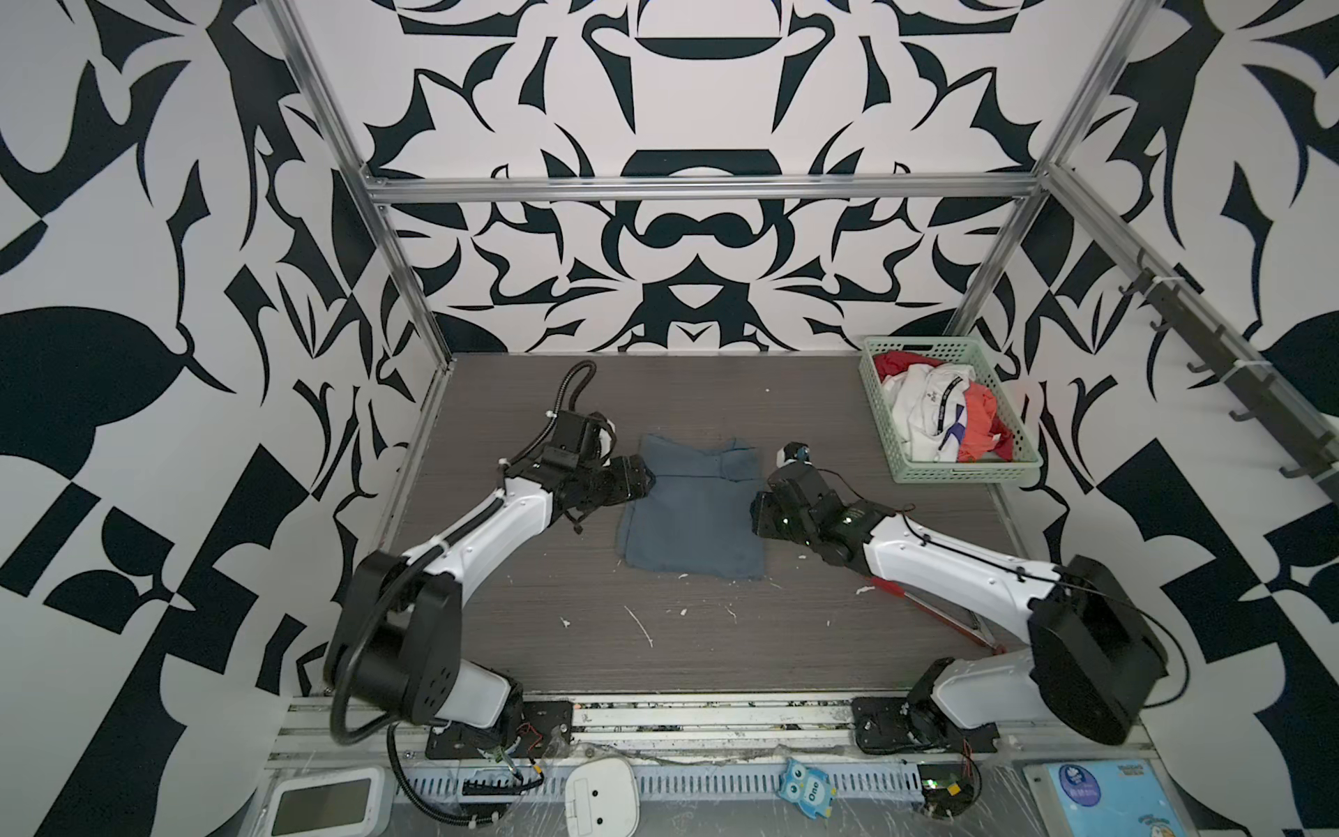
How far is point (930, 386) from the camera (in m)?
1.06
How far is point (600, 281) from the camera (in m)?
1.14
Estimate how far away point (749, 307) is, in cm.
118.8
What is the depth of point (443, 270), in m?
1.12
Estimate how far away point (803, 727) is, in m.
0.77
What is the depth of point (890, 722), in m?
0.75
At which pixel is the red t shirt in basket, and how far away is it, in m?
(986, 436), 0.999 m
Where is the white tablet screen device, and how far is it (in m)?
(320, 798), 0.858 m
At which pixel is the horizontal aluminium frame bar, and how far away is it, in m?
(381, 189), 0.946 m
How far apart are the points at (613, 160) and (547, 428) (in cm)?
52.3
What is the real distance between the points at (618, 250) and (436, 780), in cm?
92.6
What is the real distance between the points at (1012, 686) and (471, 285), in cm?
111.5
